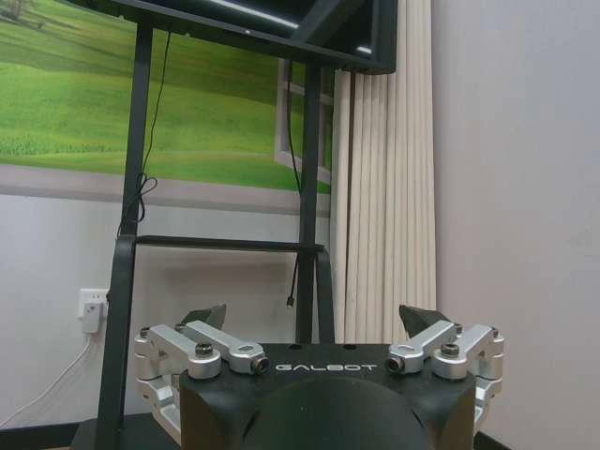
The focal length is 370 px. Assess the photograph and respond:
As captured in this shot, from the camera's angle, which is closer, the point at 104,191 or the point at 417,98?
the point at 104,191

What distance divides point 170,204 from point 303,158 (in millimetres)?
442

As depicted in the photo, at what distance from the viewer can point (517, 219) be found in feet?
3.304

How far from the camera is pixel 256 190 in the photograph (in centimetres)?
121.9

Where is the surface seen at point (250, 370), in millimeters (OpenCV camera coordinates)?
(-21, 68, 172)

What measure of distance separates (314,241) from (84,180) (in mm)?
704

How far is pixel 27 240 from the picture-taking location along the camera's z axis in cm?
101.1

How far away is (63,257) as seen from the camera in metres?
1.036

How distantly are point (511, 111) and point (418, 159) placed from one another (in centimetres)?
30.6

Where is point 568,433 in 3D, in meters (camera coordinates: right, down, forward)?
(0.633, 0.480, 0.847)

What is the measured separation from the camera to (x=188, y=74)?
1170 millimetres

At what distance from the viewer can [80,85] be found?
1.071 meters

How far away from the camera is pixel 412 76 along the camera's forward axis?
126.7 centimetres

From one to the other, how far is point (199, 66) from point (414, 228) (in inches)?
34.94

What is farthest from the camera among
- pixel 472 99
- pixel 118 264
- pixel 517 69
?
pixel 472 99

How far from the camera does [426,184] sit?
4.118 feet

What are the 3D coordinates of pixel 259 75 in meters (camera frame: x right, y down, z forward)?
(-0.126, -0.517, 1.243)

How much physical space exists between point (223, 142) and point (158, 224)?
33.2 cm

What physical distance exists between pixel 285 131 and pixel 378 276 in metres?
0.578

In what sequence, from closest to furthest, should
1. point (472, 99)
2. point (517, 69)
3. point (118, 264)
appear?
point (118, 264)
point (517, 69)
point (472, 99)

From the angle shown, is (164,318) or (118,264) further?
(164,318)

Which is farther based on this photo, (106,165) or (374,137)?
(374,137)

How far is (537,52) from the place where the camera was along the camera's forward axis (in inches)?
38.42
